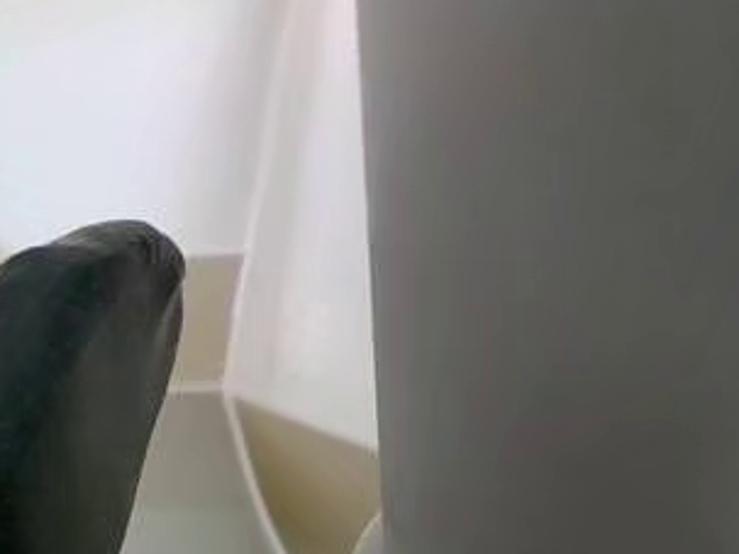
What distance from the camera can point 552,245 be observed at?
61mm

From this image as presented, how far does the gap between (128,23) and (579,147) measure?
225 mm

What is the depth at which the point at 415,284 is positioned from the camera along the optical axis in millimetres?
67

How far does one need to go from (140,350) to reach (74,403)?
1.6cm

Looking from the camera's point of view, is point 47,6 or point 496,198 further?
point 47,6

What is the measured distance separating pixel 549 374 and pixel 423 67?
0.021 metres

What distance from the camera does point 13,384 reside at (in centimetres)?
6.8

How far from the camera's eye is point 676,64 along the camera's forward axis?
0.171 feet

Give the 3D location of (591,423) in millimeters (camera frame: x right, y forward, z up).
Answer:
(14, 63, -9)

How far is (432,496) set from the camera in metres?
0.077

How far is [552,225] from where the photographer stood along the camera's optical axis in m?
0.060

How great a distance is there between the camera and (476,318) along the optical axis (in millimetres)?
64

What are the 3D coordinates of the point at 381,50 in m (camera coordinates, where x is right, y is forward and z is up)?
(0.001, 0.065, 0.015)

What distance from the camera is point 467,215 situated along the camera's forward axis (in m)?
0.063

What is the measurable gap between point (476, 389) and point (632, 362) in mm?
11

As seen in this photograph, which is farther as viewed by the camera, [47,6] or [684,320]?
[47,6]

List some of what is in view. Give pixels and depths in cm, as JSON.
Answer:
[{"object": "leg", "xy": [681, 86], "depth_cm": 5.3}]
